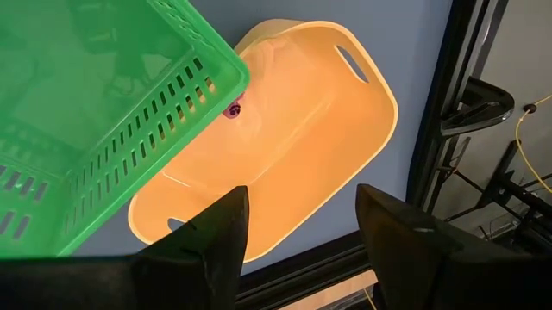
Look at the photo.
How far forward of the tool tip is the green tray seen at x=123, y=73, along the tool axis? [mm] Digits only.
67
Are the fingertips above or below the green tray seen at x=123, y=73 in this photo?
Below.
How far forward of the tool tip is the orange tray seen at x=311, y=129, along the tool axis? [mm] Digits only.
115
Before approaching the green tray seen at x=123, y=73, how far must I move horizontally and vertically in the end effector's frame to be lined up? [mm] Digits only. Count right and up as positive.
[-95, 43]
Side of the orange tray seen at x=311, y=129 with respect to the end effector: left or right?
right
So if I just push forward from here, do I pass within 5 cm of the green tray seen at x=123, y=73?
No.
